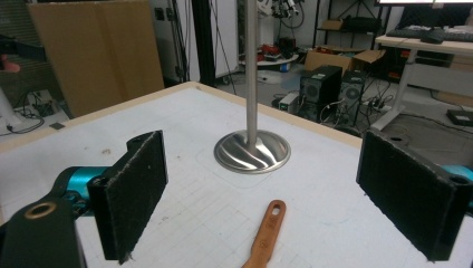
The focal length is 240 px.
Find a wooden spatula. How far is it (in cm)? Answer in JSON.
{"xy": [267, 237], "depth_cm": 29.5}
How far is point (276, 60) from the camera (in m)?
3.016
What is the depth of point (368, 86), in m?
2.467
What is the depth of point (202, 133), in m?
0.537
